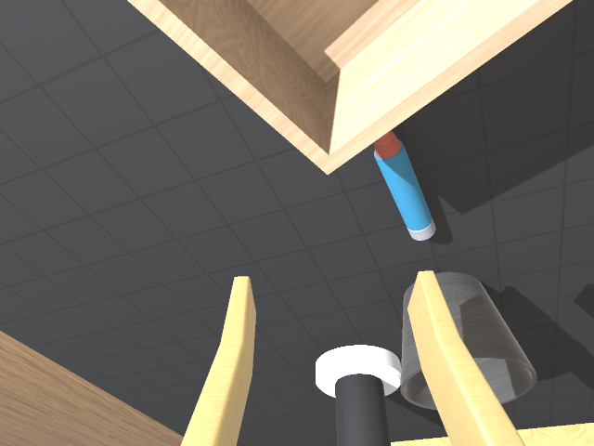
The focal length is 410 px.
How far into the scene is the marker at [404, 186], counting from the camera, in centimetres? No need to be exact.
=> 24 centimetres
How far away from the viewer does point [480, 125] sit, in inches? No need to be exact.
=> 9 inches
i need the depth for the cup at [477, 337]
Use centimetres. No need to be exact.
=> 27 centimetres
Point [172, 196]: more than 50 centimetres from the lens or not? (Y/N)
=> N
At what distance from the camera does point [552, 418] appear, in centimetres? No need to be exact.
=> 53 centimetres
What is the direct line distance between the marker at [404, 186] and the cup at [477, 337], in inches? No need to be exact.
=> 5 inches
